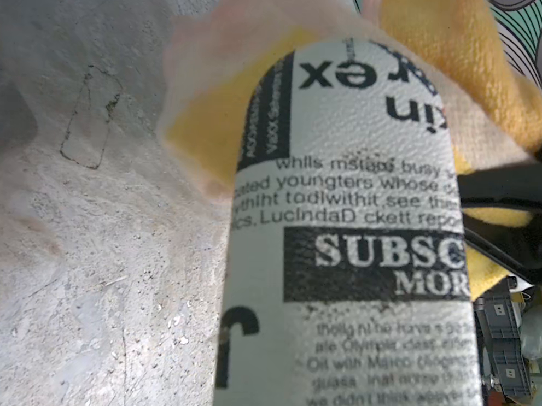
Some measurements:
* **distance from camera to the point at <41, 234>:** 7.6 inches
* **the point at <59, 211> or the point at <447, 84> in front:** The point at <447, 84>
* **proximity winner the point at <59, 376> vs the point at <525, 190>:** The point at <525, 190>
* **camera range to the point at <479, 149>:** 4.4 inches
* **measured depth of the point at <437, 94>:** 4.0 inches
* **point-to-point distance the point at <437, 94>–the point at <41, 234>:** 7.1 inches
